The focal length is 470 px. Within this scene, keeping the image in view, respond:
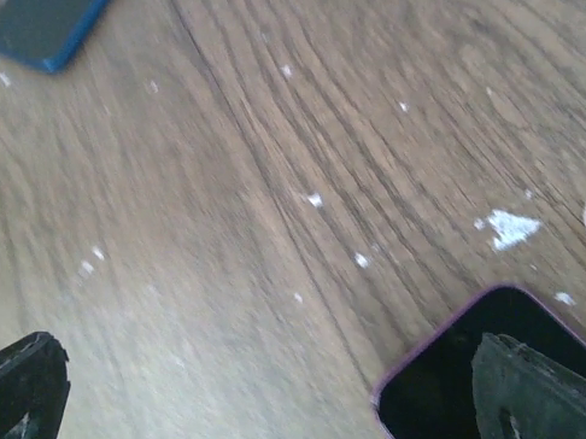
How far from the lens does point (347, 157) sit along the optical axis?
0.209 metres

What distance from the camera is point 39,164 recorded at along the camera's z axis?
0.816ft

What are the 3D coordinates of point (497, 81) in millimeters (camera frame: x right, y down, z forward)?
(87, -59, 203)

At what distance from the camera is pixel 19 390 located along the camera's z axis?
3.02 inches

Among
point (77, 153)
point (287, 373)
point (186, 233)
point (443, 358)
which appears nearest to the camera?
point (443, 358)

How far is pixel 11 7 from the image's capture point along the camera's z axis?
273 mm

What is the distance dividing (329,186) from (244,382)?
0.090 m

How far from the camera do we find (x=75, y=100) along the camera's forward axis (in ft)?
0.835

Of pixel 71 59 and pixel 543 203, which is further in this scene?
pixel 71 59

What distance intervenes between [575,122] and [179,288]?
17.9 cm

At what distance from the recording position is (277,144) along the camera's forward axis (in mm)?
219

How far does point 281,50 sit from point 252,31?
0.069ft

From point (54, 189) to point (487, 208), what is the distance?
0.690 ft

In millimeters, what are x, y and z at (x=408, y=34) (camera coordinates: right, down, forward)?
(54, -86, 218)

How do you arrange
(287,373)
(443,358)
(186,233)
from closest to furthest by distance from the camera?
(443,358), (287,373), (186,233)

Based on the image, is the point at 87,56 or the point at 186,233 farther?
the point at 87,56

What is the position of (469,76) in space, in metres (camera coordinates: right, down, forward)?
(0.077, -0.062, 0.206)

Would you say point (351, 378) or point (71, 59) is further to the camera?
point (71, 59)

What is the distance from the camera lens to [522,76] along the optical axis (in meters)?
0.201

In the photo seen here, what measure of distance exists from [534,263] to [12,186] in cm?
25.7

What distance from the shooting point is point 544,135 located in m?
0.193

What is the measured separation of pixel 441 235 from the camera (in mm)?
192

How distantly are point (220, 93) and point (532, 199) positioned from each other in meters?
0.148
